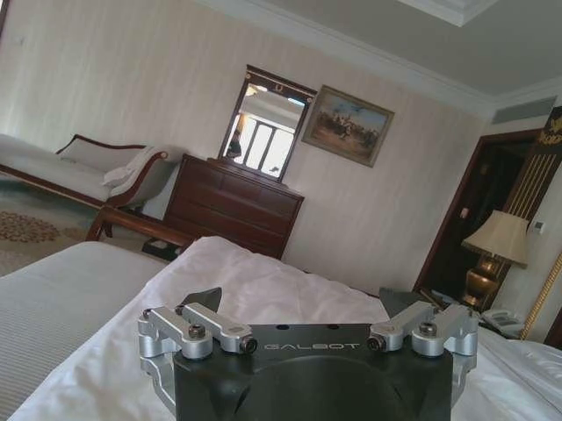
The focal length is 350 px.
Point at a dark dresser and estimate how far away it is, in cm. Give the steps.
Location: (219, 199)
Edge pixels: (174, 187), (291, 226)
Apparent size = sqrt((291 - 174)^2 + (226 - 187)^2) = 123 px
Physical size: about 111.0 cm
Depth = focal length * physical size / apparent size = 350 * 111.0 / 123 = 315.9 cm
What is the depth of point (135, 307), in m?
0.819
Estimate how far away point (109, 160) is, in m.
3.346
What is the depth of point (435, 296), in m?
2.470
